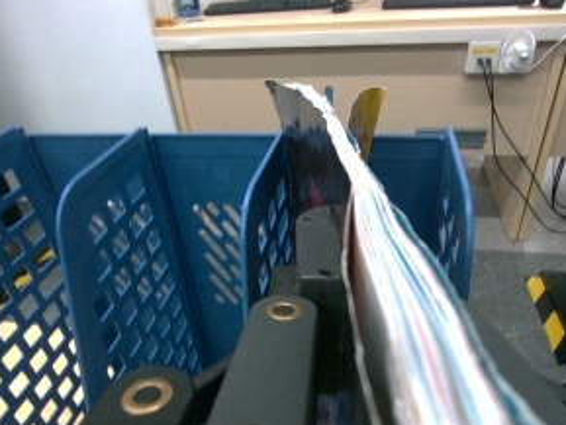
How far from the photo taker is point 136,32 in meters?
1.313

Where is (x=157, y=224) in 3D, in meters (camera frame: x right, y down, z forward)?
(-0.075, 0.007, 0.259)

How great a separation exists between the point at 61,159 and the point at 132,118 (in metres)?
1.315

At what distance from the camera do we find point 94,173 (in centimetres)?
20.3

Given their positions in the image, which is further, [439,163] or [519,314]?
[519,314]

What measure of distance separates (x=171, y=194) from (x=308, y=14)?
3.924 ft

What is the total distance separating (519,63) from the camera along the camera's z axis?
1.097 metres

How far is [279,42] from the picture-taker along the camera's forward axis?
1.227 metres

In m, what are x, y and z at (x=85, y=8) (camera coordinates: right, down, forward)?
(-0.595, -0.614, 1.306)

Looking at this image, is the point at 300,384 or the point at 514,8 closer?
the point at 300,384

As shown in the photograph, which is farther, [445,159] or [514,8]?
[514,8]

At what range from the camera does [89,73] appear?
4.695 feet

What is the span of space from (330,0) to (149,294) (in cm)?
136.9

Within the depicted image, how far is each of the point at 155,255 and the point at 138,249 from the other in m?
0.014

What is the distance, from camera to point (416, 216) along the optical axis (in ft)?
0.782

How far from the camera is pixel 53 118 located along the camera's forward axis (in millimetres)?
1568

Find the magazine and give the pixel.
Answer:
(398,304)

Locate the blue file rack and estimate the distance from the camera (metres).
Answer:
[114, 265], 0.221 metres

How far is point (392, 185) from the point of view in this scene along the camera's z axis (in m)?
0.231
